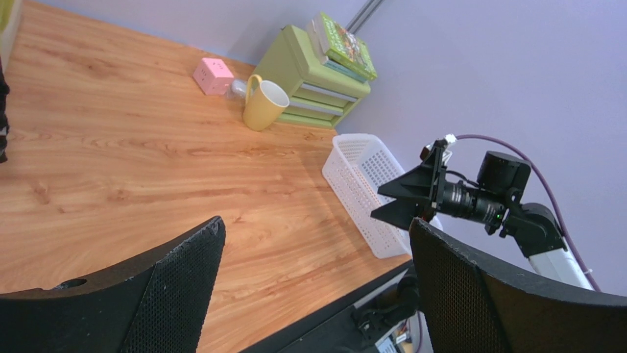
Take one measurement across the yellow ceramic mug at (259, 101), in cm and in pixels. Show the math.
Real size ≈ 11.8 cm
Endpoints: (244, 122), (275, 83)
Size in pixels = √((275 - 244)² + (122 - 83)²) = 50 px
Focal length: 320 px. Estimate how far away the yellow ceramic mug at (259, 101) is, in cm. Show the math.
Distance = focal length · real size / size in pixels = 320 · 11.8 / 50 = 75.5 cm
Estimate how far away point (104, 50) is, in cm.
62.1
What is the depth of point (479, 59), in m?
0.813
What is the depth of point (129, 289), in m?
0.072
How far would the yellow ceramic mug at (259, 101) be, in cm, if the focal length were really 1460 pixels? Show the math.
Distance = focal length · real size / size in pixels = 1460 · 11.8 / 50 = 344.6 cm
